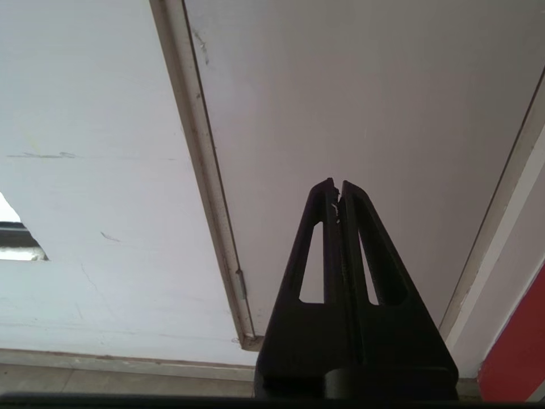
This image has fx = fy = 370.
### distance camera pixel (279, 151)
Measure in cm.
About 64.5 centimetres

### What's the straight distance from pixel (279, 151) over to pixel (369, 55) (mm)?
About 216 millimetres

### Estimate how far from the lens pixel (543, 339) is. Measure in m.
About 0.658 metres

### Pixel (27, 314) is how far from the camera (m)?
About 1.089 metres

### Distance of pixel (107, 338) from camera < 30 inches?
No

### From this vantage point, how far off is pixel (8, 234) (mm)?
About 946 millimetres

